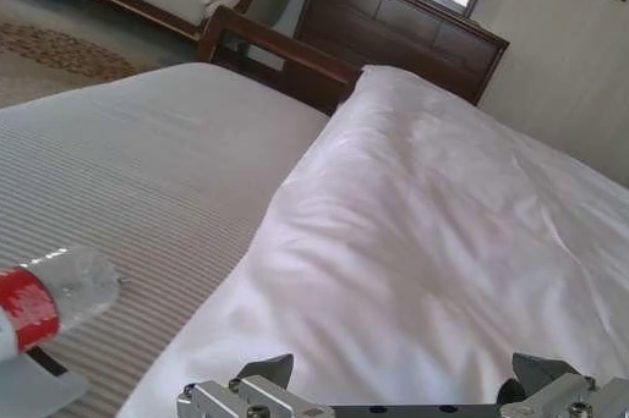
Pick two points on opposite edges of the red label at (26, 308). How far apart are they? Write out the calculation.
Real span ~ 5.6 cm
Edges: (4, 271), (44, 339)
Span in pixels = sqrt((44 - 4)**2 + (339 - 271)**2) = 79 px
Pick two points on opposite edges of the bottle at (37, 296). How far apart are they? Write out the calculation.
Real span ~ 5.8 cm
Edges: (22, 264), (56, 334)
Span in pixels = sqrt((56 - 22)**2 + (334 - 264)**2) = 78 px
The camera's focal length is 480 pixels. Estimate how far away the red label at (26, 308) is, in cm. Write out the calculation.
Distance from the camera = focal length * real span / span in pixels = 480 * 5.6 / 79 = 34.0 cm
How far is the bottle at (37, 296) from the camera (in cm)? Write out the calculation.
Distance from the camera = focal length * real span / span in pixels = 480 * 5.8 / 78 = 35.7 cm
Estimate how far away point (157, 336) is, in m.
0.44
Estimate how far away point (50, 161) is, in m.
0.61
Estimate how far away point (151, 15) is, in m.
2.51
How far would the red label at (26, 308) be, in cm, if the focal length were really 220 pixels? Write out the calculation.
Distance from the camera = focal length * real span / span in pixels = 220 * 5.6 / 79 = 15.6 cm
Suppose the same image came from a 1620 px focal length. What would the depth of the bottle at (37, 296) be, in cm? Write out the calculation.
Distance from the camera = focal length * real span / span in pixels = 1620 * 5.8 / 78 = 120.5 cm
